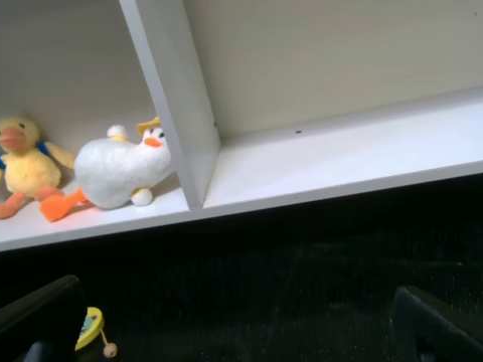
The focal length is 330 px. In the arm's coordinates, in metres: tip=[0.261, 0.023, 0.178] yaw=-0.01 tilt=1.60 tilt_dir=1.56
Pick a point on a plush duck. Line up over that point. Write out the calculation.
Plush duck: pixel (27, 167)
Where the gripper would land: below the image
Error right in the image ≈ -0.296 m
Error up in the image ≈ 0.304 m
Image right, in the arm's axes = (cos(yaw), sin(yaw)) = (cos(-0.01), sin(-0.01)) = (1.000, -0.010)
Image up, in the arm's axes = (-sin(yaw), cos(yaw)) = (0.010, 1.000)
Move = error right × image right + error up × image up = -0.296 × (1.000, -0.010) + 0.304 × (0.010, 1.000) = (-0.293, 0.307) m
Target = tip + move = (0.261, 0.023) + (-0.293, 0.307) = (-0.032, 0.330) m
Length of the move = √((-0.293)² + 0.307²) = 0.424 m
Lined up already (within 0.02 m)? 0.424 ≥ 0.02, so no
